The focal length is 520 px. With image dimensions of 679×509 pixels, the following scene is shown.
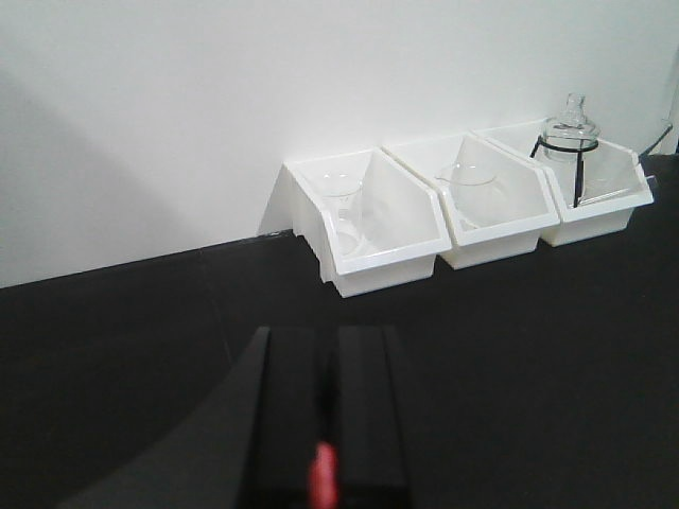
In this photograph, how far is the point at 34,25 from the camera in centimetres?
60.5

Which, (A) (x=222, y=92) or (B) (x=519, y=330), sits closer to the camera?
(B) (x=519, y=330)

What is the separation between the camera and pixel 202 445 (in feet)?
0.245

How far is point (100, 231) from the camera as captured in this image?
0.734 meters

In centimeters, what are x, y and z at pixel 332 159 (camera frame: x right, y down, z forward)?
(0.8, -10.9, 79.9)

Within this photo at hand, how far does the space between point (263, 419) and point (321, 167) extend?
722 mm

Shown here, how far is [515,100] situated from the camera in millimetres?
874

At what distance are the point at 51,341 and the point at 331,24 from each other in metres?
0.536

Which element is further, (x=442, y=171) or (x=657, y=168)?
(x=657, y=168)

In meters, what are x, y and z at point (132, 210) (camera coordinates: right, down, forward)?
(-0.273, -0.028, 0.736)

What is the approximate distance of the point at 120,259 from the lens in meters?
0.761

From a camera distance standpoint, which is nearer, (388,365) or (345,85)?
(388,365)

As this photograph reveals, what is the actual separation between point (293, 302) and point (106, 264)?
0.294 meters

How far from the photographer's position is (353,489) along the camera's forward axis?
7.2 cm

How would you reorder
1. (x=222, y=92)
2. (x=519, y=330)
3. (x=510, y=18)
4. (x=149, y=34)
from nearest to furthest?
(x=519, y=330) < (x=149, y=34) < (x=222, y=92) < (x=510, y=18)

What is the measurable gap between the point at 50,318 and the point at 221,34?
418 millimetres

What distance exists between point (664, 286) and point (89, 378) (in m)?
0.689

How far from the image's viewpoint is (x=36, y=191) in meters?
0.683

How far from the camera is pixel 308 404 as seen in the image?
0.292 ft

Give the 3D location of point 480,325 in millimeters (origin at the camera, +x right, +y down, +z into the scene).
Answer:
(177, 110, 609)

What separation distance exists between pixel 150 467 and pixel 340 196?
68.9 centimetres

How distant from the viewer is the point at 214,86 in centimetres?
70.1

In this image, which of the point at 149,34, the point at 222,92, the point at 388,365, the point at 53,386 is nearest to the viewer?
the point at 388,365
